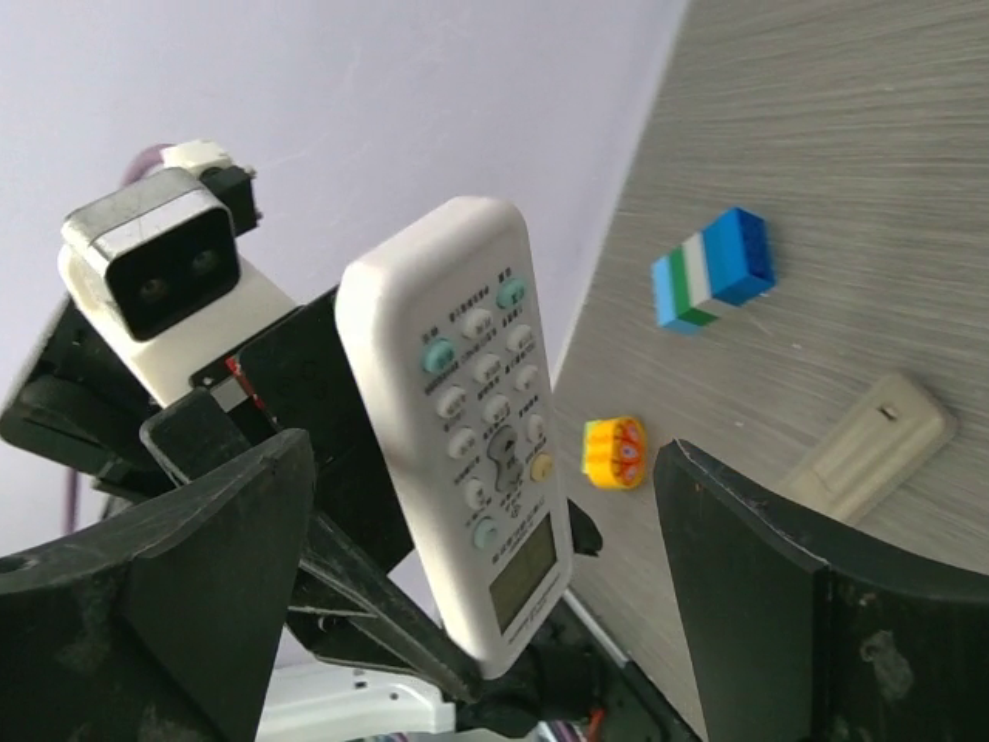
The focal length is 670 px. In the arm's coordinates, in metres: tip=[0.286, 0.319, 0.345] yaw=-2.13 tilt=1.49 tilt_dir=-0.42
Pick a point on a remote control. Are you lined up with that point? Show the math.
Remote control: at (436, 313)
Where the gripper would land if lowered vertically: (483, 448)
Gap right in the image ≈ 0.020 m, after correcting for the viewing angle (in raw pixels, the point is left of the landing spot)
Gap up in the image ≈ 0.016 m
Image right, in the arm's axes = (cos(yaw), sin(yaw)) = (cos(-2.13), sin(-2.13)) = (-0.531, -0.848)
Image up, in the arm's axes = (-sin(yaw), cos(yaw)) = (0.848, -0.531)
Move = gap right × image right + gap up × image up = 0.020 × (-0.531, -0.848) + 0.016 × (0.848, -0.531) = (0.003, -0.025) m
Target = tip + move = (0.286, 0.319) + (0.003, -0.025) = (0.289, 0.294) m
Distance to move = √(0.003² + (-0.025)²) = 0.025 m
Lined up (within 0.02 m)? 0.025 ≥ 0.02, so no
